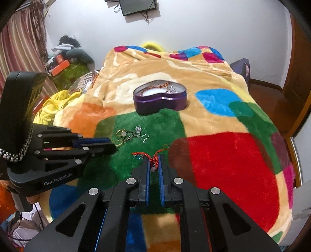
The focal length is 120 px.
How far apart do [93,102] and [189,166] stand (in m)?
0.247

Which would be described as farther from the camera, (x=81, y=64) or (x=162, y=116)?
(x=81, y=64)

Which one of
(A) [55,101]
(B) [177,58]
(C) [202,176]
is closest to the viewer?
(C) [202,176]

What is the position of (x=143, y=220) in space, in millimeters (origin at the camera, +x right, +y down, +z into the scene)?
(-8, 92, 93)

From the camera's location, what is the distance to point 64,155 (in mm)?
99

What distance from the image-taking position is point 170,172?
0.090 metres

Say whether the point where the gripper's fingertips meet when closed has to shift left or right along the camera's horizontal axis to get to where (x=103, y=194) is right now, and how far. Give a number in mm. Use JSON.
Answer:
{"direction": "left", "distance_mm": 33}

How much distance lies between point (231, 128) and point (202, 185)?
0.098 meters

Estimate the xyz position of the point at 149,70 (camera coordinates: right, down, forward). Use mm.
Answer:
(-5, -181, 347)

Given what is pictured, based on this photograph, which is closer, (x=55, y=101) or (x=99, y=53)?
(x=55, y=101)

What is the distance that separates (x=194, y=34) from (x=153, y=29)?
46.1 cm

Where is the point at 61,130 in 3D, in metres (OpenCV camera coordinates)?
(-0.133, 0.002, 0.141)

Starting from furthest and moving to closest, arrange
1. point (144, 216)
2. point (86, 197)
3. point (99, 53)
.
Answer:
point (99, 53)
point (144, 216)
point (86, 197)

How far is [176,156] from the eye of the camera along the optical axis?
0.146 m

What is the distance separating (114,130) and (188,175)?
144 mm

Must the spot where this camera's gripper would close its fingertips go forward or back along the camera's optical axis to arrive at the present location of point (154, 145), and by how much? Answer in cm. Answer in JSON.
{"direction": "forward", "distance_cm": 3.5}

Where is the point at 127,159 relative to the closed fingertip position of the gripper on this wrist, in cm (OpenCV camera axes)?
(-3.3, 0.5, 2.3)

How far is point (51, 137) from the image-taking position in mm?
115

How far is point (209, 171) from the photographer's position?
0.391 ft

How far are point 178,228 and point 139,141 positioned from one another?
0.127 metres

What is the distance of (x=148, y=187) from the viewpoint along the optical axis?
0.244 feet

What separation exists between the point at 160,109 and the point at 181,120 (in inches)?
1.93

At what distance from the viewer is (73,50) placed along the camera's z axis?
1.141 meters

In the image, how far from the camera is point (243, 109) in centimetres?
18.4

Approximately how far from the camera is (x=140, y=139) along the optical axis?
0.176 meters

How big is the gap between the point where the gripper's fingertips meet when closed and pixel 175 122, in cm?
7.8
